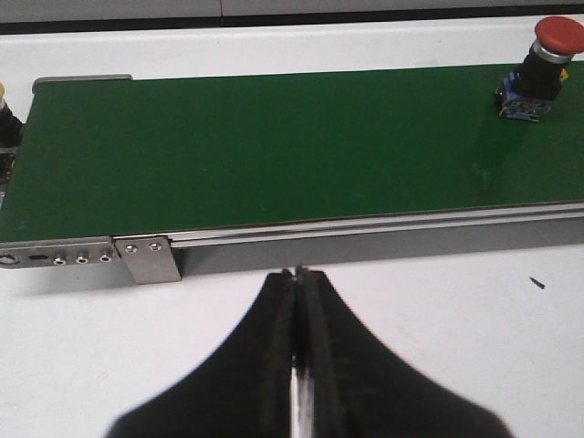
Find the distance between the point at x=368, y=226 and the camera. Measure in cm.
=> It's about 31.5 centimetres away.
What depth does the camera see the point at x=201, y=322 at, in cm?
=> It's 33.3 centimetres away.
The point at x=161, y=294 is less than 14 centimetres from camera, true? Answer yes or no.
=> no
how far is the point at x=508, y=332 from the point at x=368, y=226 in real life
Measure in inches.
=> 5.5 inches
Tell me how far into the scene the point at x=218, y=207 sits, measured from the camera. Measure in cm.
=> That's 30.8 centimetres.
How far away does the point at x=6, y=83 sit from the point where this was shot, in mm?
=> The depth is 462 millimetres.
